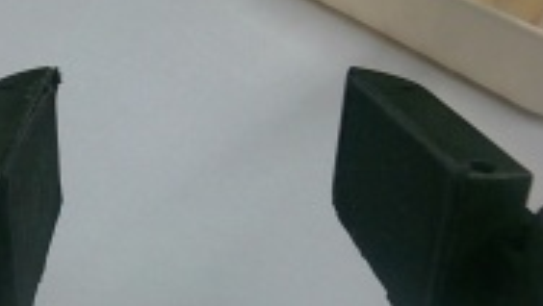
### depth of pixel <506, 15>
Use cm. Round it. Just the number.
33

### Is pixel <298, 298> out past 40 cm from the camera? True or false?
false

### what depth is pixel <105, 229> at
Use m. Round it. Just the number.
0.26

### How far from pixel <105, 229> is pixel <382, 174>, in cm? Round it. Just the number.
19

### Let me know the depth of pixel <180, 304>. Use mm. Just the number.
246

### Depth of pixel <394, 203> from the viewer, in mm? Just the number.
97

